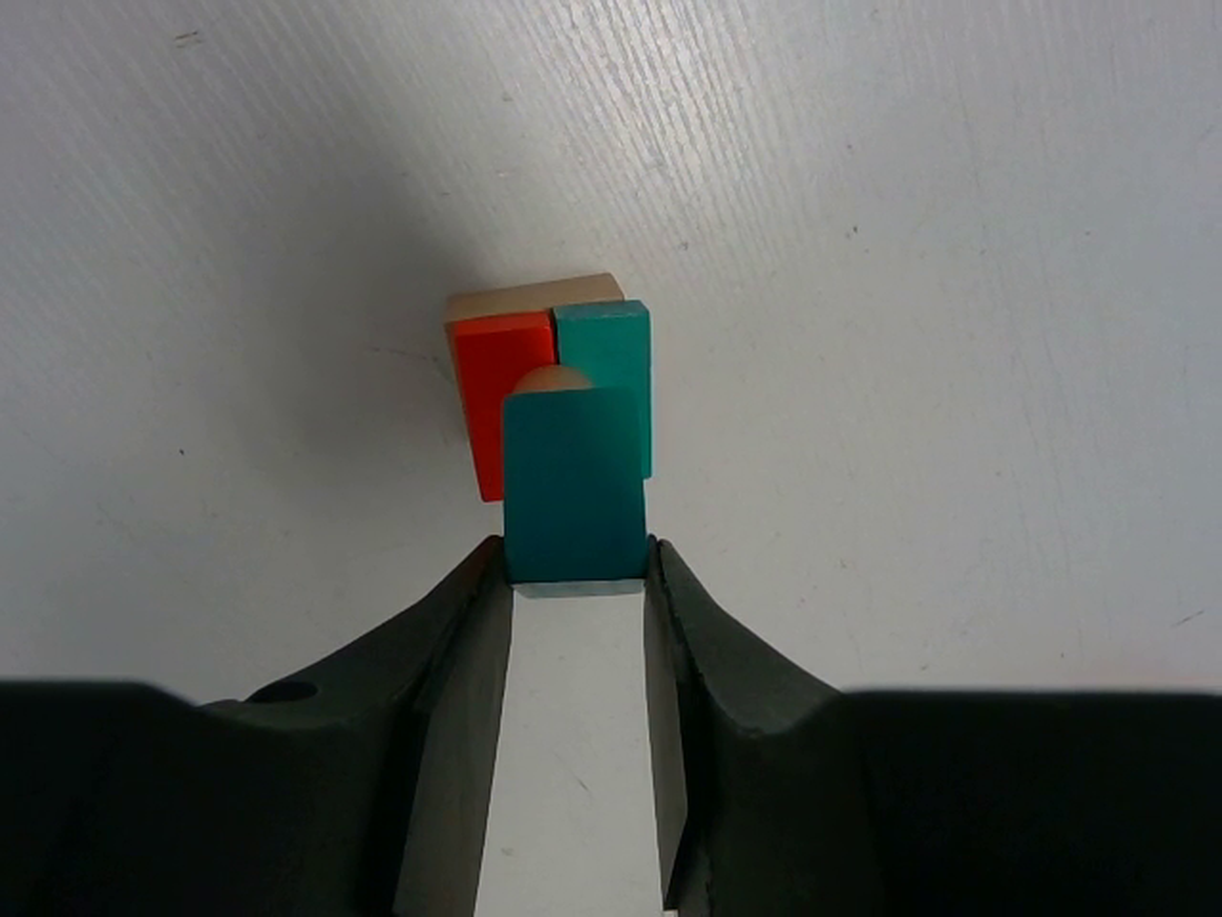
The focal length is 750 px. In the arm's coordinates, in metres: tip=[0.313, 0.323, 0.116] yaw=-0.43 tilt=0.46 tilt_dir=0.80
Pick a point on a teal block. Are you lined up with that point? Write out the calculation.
Teal block: at (575, 486)
Going straight down, the gripper lands at: (579, 553)
Gap right in the image ≈ -0.002 m
Gap up in the image ≈ 0.019 m
Image right, in the arm's axes = (cos(yaw), sin(yaw)) = (cos(-0.43), sin(-0.43)) = (0.909, -0.417)
Image up, in the arm's axes = (-sin(yaw), cos(yaw)) = (0.417, 0.909)
Move = gap right · image right + gap up · image up = -0.002 · (0.909, -0.417) + 0.019 · (0.417, 0.909) = (0.006, 0.018) m
New position = tip + move = (0.313, 0.323) + (0.006, 0.018) = (0.319, 0.341) m
Distance to move = √(0.006² + 0.018²) = 0.019 m
Lined up (within 0.02 m)? 0.019 < 0.02, so yes
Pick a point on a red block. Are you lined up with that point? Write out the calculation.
Red block: at (499, 348)
Going straight down, the gripper lands at: (579, 553)
Gap right in the image ≈ -0.013 m
Gap up in the image ≈ 0.024 m
Image right, in the arm's axes = (cos(yaw), sin(yaw)) = (cos(-0.43), sin(-0.43)) = (0.909, -0.417)
Image up, in the arm's axes = (-sin(yaw), cos(yaw)) = (0.417, 0.909)
Move = gap right · image right + gap up · image up = -0.013 · (0.909, -0.417) + 0.024 · (0.417, 0.909) = (-0.002, 0.027) m
New position = tip + move = (0.313, 0.323) + (-0.002, 0.027) = (0.311, 0.350) m
Distance to move = √((-0.002)² + 0.027²) = 0.027 m
Lined up (within 0.02 m)? 0.027 ≥ 0.02, so no
